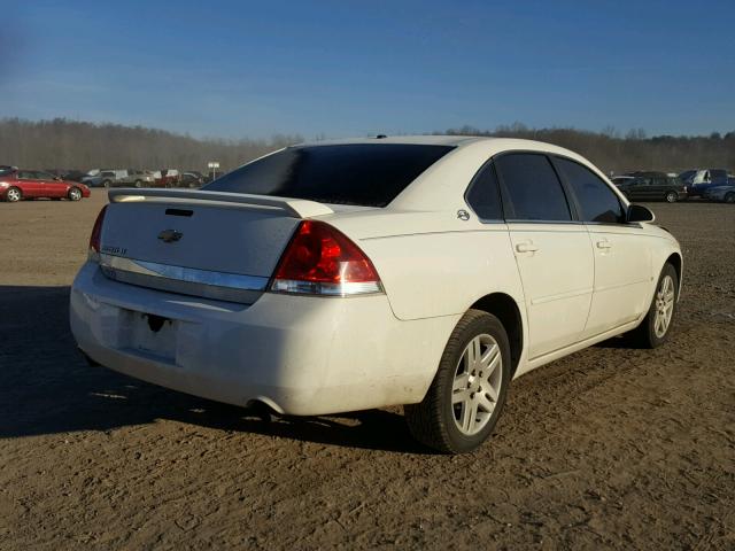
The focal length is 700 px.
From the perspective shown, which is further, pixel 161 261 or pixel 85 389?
pixel 85 389

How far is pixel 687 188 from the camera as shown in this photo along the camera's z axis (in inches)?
1576

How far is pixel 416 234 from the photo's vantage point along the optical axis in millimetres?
3205

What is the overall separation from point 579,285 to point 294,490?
2.17m

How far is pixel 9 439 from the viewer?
3.61 m

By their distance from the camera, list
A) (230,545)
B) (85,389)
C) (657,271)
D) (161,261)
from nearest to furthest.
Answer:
(230,545) < (161,261) < (85,389) < (657,271)

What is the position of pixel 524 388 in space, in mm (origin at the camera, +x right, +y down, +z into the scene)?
(1035, 747, 4629)

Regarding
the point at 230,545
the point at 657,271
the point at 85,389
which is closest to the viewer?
the point at 230,545

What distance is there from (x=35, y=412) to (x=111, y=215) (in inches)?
50.5

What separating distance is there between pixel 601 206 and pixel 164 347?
3197 millimetres

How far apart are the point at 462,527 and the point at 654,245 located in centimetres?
341

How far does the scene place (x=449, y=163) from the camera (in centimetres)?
370

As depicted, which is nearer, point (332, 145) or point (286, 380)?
point (286, 380)

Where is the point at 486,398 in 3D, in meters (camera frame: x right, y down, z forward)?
(0.61, 0.63, 3.61)

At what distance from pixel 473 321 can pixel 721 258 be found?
10.6m

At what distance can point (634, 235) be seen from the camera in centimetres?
511

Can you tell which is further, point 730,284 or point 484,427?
point 730,284

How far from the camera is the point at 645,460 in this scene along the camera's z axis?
136 inches

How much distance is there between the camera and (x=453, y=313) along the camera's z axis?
3.26 meters

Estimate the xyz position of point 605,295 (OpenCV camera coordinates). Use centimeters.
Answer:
(156, 13, 460)

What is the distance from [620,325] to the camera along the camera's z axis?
5008mm

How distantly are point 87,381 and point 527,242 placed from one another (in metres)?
2.92

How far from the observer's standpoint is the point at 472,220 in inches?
140
